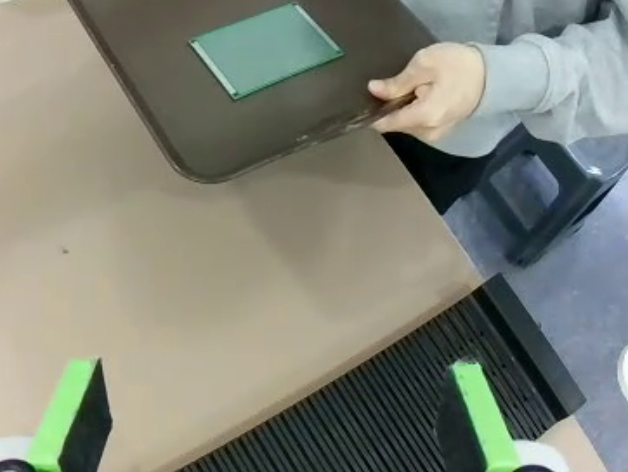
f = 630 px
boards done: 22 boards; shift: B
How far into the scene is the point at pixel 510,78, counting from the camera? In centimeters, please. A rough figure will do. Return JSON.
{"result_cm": 54}

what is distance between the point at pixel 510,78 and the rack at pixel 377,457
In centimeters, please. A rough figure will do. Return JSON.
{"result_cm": 39}

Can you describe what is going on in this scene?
A person in a light grey-blue sleeve is holding a dark brown tray with a flat green board on it over a tan tabletop. A black ridged rack sits at the edge of the table, and the two green-and-black fingers of a gripper show at the bottom of the view. A dark stool stands on the grey floor to the right.

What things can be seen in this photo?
There is a brown tray with a green rectangular board on it, a person's hand and sleeve, a tan table, a black slotted rack, a dark stool and two green-and-black gripper fingers.

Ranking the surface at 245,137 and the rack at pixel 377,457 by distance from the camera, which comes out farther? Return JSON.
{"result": "rack at pixel 377,457"}

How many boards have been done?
22 boards have been done.

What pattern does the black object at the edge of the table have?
It has a row of narrow parallel ridges and slots.

